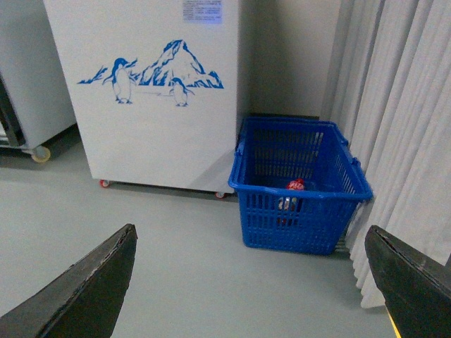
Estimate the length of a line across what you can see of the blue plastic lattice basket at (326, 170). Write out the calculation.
Physical size ≈ 33.8 cm
Edge pixels: (229, 177), (371, 193)
Size in the image = sqrt((371 - 229)^2 + (193 - 177)^2) = 143 px
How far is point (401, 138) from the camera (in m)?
0.542
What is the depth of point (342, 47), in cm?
96.5
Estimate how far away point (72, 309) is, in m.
0.066
